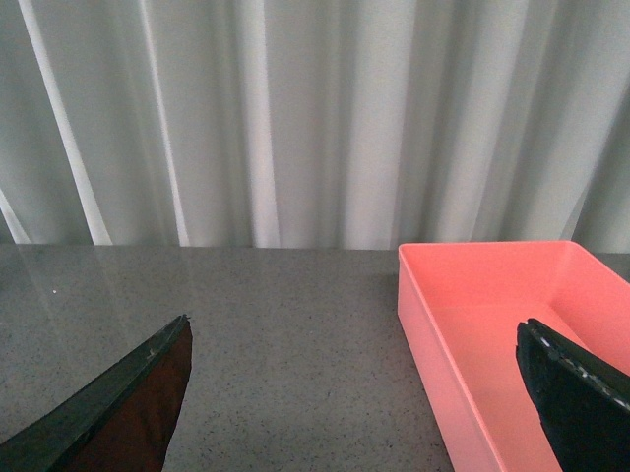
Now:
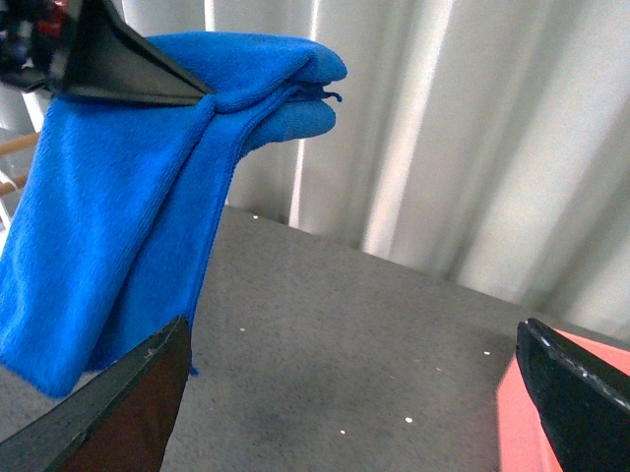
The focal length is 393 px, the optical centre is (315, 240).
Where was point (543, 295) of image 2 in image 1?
[412, 236]
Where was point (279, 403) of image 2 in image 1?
[216, 385]
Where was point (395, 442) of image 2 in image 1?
[328, 377]
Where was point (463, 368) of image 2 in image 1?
[366, 306]
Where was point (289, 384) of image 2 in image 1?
[222, 368]
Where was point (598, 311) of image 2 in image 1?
[453, 233]
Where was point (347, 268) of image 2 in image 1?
[247, 264]
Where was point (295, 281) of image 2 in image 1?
[201, 287]
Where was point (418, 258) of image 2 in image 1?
[305, 237]
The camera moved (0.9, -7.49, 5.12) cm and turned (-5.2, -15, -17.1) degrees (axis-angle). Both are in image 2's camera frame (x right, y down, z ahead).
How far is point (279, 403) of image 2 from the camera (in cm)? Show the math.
Same point in image 1: (216, 385)
Lens distortion: small
Corrected for the turn = (216, 385) rotated by (5.2, 15, 17.1) degrees = (290, 323)
Parallax in y = 323 - 403 = -80 px
Pixels from centre = 323 - 240 = 83 px
Depth = (focal length * move down - pixels from centre * move ahead) / parallax = (393 * (-7.49) - 83 * 5.12) / (-80) = (-2943.57 - 424.96) / (-80) = -3368.53 / (-80) = 42.1 cm
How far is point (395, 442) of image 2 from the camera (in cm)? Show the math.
Same point in image 1: (328, 377)
Lens distortion: small
Corrected for the turn = (328, 377) rotated by (5.2, 15, 17.1) degrees = (394, 355)
Parallax in y = 355 - 442 = -87 px
Pixels from centre = 355 - 240 = 115 px
Depth = (focal length * move down - pixels from centre * move ahead) / parallax = (393 * (-7.49) - 115 * 5.12) / (-87) = (-2943.57 - 588.8) / (-87) = -3532.37 / (-87) = 40.6 cm
